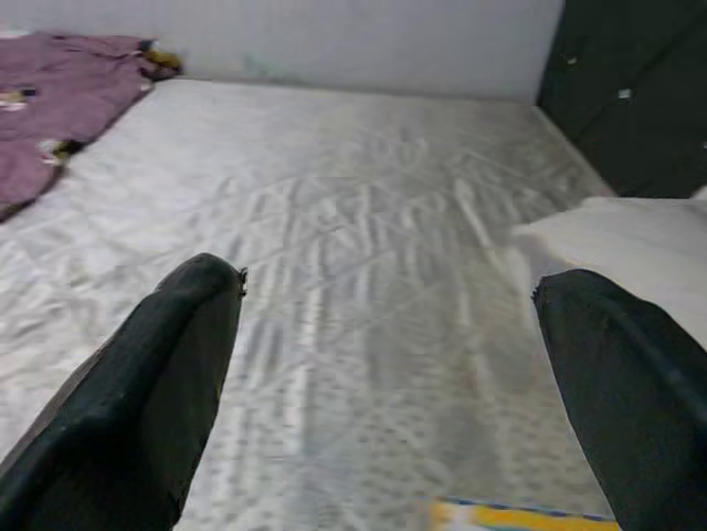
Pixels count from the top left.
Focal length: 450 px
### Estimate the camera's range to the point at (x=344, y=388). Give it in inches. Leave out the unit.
20.4

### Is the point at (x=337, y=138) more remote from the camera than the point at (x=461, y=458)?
yes

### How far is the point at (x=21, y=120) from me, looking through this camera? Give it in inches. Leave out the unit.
38.9

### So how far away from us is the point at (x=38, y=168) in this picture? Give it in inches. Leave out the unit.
33.0

